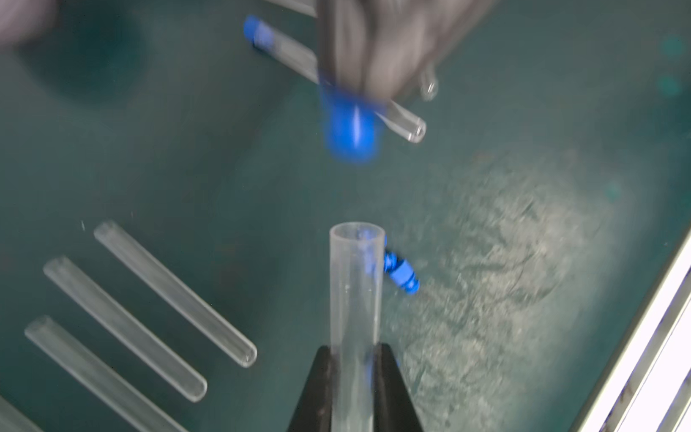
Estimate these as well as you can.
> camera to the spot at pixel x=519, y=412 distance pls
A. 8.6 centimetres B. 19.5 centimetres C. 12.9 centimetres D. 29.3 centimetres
B.
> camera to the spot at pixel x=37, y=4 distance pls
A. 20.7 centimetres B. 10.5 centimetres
A.
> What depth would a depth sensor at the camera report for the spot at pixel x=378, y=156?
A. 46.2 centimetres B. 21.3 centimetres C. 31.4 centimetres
B.
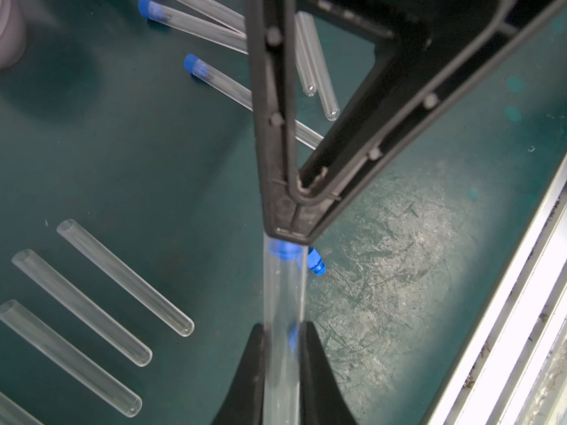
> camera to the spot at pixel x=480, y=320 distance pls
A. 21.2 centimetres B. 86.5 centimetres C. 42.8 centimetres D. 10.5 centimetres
A.
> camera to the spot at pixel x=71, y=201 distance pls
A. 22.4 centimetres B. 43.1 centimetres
A.
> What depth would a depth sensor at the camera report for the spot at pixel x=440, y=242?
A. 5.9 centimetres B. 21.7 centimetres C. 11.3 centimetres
B.
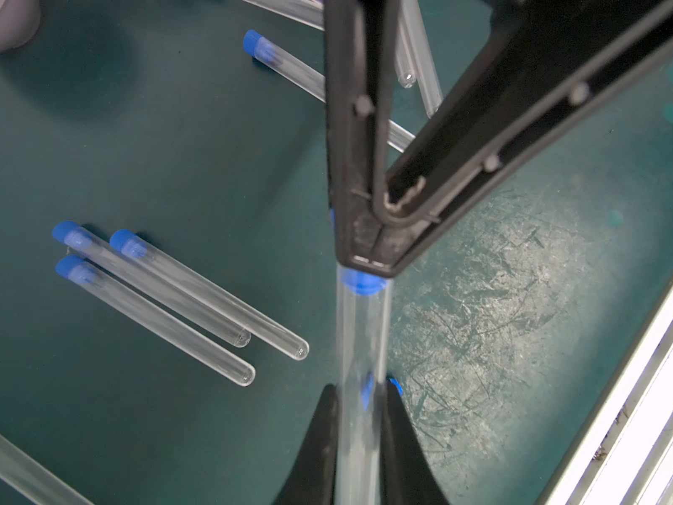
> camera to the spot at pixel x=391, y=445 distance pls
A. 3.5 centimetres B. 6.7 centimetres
B.
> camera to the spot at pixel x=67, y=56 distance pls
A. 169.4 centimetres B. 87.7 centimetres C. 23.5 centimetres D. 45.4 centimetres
C.
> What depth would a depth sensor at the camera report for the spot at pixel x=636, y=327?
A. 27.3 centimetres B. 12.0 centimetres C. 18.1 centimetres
C.
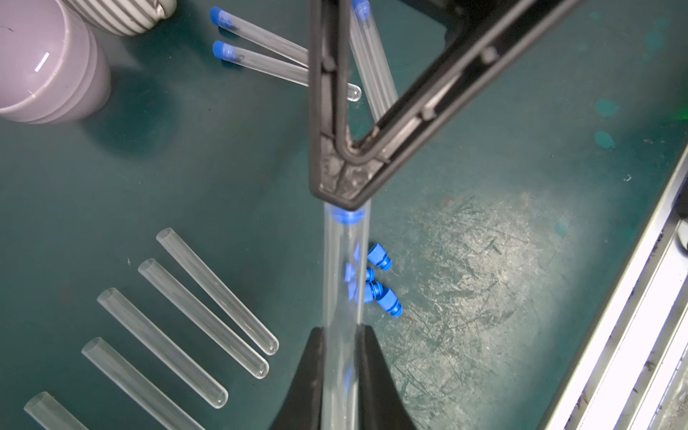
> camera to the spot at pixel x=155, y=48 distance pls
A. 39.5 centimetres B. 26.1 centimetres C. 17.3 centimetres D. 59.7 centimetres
B.
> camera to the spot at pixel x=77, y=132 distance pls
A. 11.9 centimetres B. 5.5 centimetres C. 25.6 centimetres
C.
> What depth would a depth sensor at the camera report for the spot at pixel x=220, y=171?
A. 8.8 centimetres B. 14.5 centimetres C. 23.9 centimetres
C.
